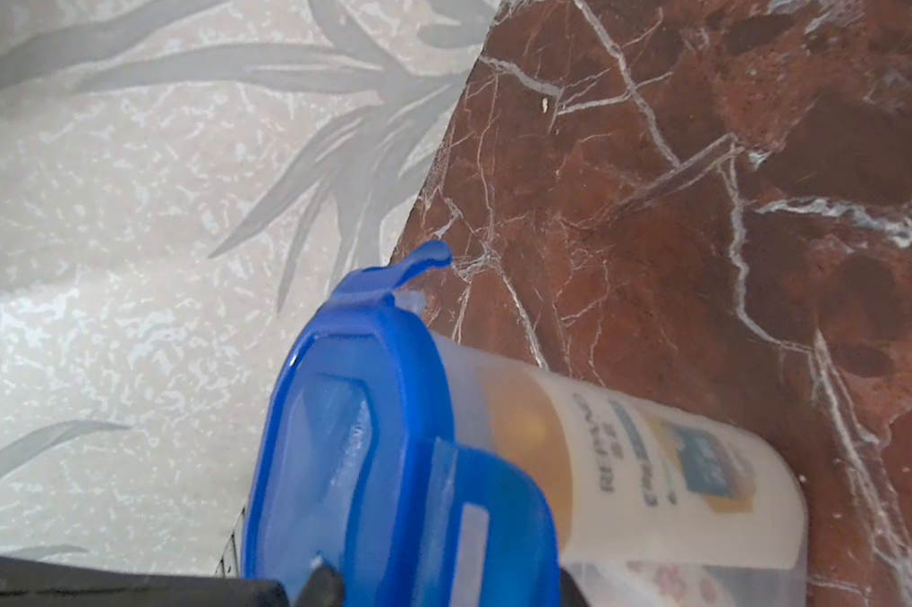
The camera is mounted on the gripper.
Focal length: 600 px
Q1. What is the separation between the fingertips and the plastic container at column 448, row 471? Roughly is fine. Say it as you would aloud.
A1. Two centimetres.

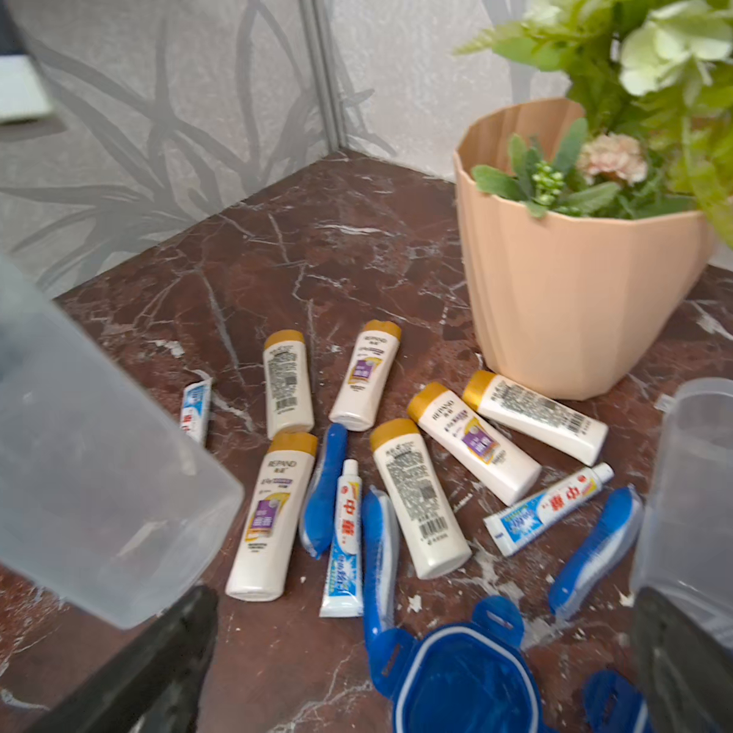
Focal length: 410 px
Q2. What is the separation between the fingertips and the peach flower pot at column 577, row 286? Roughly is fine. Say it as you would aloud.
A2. Twenty-two centimetres.

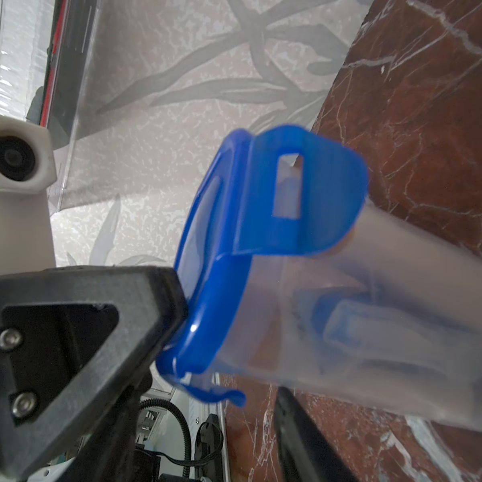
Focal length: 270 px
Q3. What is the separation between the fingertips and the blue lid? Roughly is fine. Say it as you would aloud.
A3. Six centimetres.

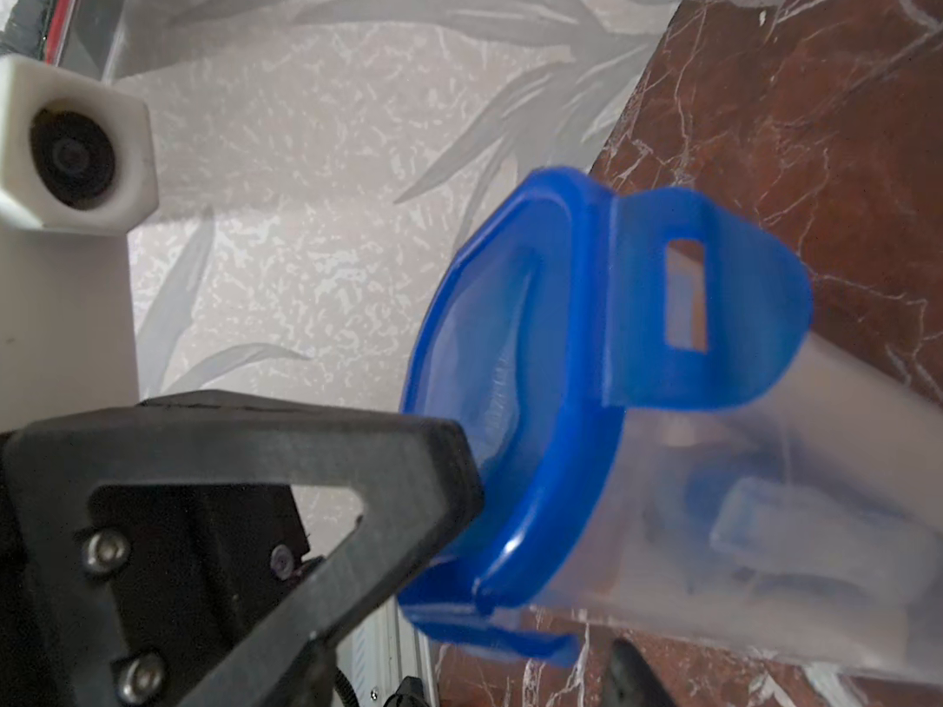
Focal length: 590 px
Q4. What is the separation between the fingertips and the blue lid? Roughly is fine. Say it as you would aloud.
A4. Five centimetres.

